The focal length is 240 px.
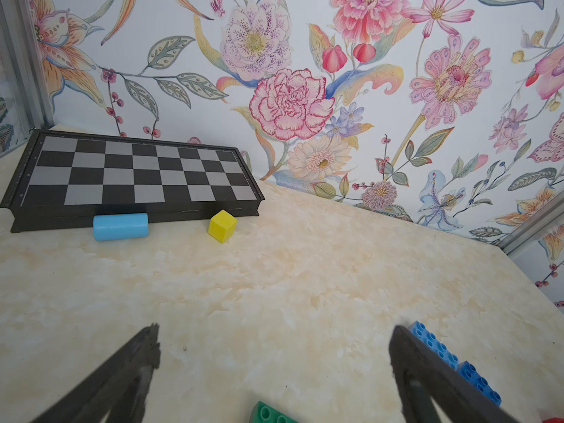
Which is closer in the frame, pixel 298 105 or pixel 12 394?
pixel 12 394

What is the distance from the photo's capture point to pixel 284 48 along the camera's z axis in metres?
0.395

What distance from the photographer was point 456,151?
0.539 m

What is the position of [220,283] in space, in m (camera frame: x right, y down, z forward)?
(-0.079, 0.087, 0.306)

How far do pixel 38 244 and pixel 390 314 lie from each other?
0.467 metres

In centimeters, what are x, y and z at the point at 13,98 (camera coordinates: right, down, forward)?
(-44.6, -17.6, 37.5)

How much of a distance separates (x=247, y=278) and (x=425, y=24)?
0.475m

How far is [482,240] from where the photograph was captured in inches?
28.80

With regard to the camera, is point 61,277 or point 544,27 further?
point 544,27

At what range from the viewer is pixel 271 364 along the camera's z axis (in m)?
0.260

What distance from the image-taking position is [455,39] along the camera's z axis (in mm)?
408

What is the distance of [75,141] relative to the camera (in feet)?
1.117

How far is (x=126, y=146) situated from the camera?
37.2 cm

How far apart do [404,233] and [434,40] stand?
0.360m

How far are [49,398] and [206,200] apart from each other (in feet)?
0.780

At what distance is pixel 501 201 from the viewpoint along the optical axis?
2.103ft

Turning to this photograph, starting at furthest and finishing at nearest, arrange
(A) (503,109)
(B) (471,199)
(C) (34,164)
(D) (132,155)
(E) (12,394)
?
1. (B) (471,199)
2. (A) (503,109)
3. (D) (132,155)
4. (C) (34,164)
5. (E) (12,394)
